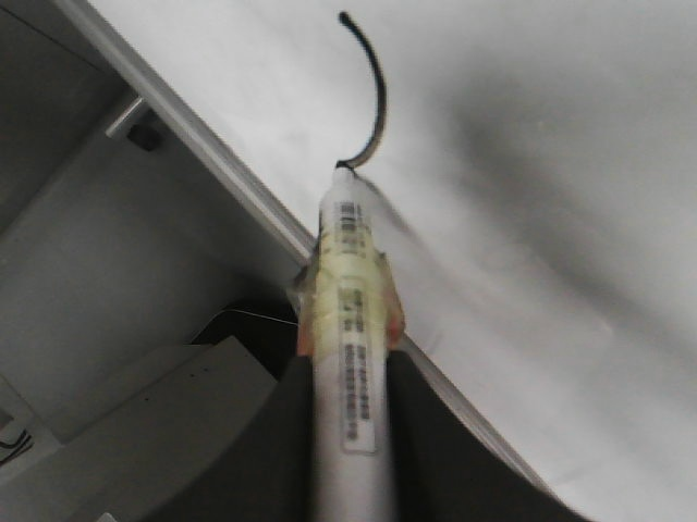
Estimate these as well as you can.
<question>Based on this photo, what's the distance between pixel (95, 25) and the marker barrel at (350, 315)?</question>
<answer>19.6 cm</answer>
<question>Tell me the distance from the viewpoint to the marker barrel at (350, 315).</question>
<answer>11.4 cm</answer>
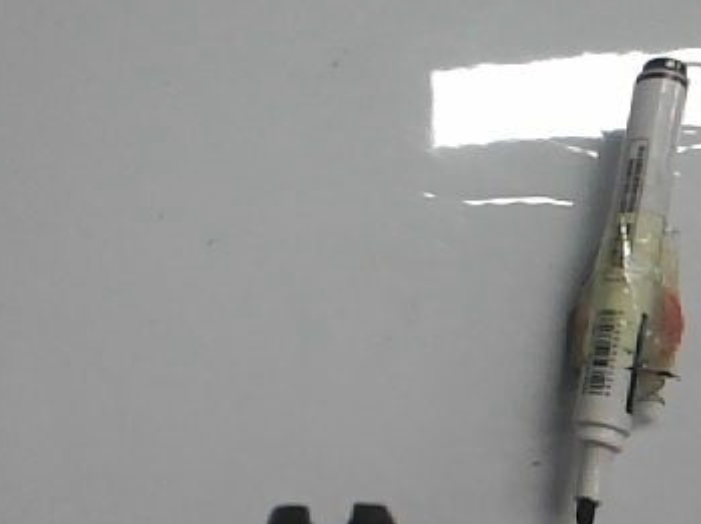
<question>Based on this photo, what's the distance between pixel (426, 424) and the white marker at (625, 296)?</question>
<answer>6.3 cm</answer>
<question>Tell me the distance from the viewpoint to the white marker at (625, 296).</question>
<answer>26.2 cm</answer>
